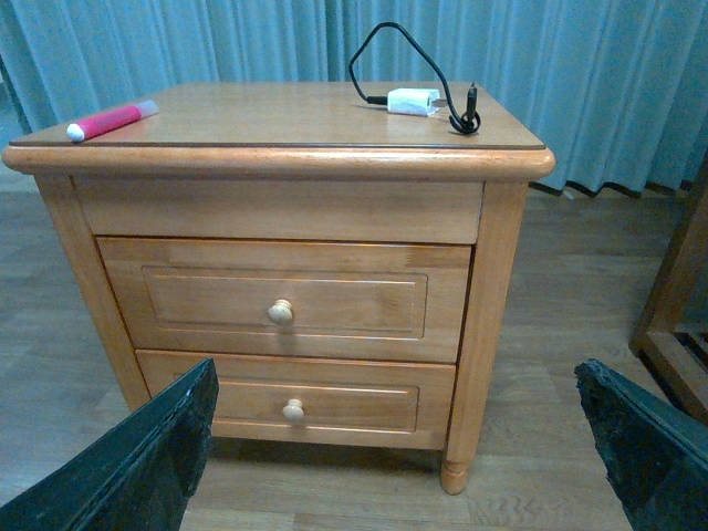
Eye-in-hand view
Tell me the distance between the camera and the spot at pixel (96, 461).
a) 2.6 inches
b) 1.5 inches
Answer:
a
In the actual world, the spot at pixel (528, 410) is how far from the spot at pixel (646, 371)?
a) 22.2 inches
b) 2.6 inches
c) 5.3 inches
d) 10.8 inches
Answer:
d
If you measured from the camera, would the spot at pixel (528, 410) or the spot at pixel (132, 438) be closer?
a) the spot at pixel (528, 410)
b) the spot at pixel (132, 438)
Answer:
b
